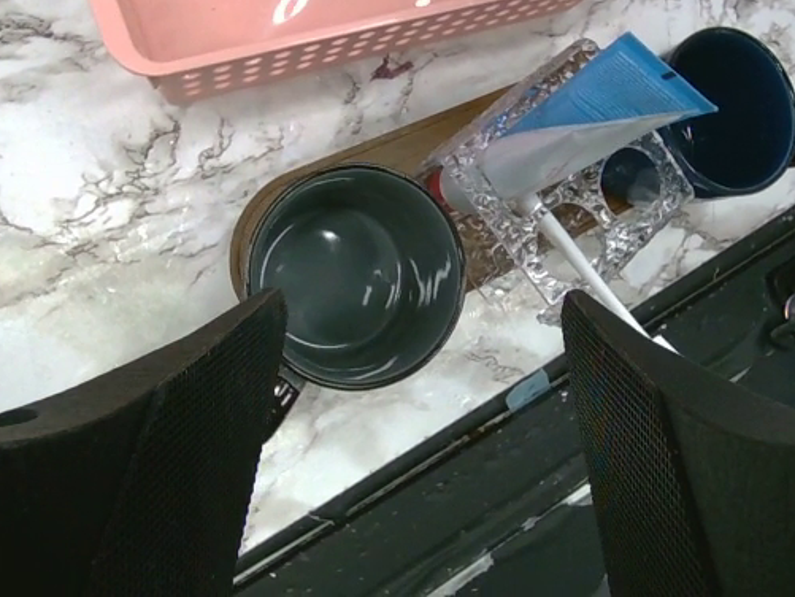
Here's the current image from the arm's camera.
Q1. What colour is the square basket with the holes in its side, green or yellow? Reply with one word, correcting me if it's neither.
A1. Pink

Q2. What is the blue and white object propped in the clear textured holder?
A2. A squeezable tube

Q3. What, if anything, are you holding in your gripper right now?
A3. I'm not holding anything; my gripper's jaws are open.

Q4. The dark grey cup at 354,277 is to the right of the end effector, true?
A4. no

Q5. how far till the fingertips are even with the blue cup at 732,105
I need it in inches.
A5. 8.1 inches ahead.

Q6. Are my fingertips within 3 inches of the white toothbrush at 575,256?
A6. no

